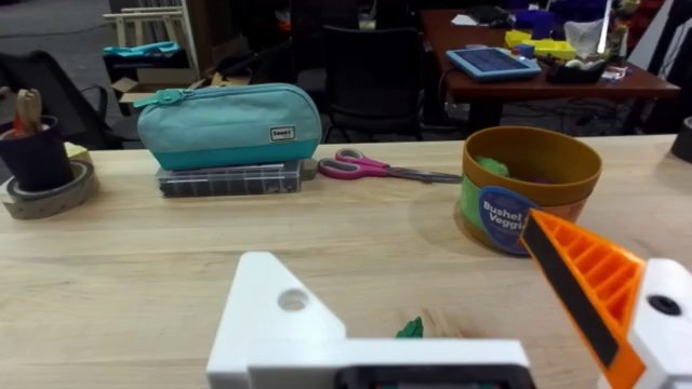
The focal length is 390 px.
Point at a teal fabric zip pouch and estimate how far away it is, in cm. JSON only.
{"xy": [222, 125], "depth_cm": 55.7}
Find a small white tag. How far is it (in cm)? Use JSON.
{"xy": [282, 133], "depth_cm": 56.7}
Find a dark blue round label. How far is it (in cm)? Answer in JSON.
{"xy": [505, 205], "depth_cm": 39.8}
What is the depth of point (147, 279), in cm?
42.5
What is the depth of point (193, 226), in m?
0.502
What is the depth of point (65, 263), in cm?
45.0
